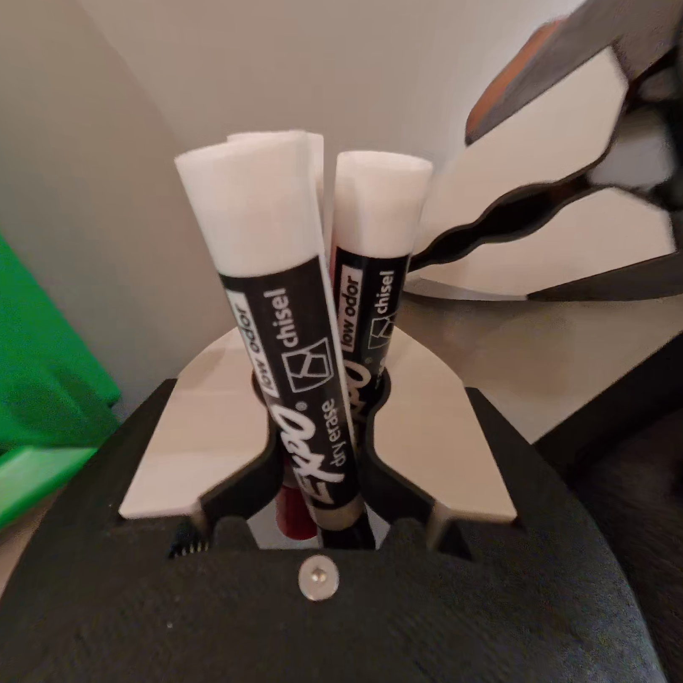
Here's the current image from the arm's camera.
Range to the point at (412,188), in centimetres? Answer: The depth is 6.2 cm.
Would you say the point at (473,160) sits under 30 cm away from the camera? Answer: yes
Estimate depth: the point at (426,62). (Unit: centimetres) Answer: Its depth is about 18.3 cm.
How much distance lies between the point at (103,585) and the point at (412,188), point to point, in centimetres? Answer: About 8.2 cm, straight-line.
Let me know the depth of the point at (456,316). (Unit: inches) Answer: It's 7.0 in away.
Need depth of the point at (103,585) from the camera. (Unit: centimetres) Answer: Roughly 5.0 cm from the viewpoint.
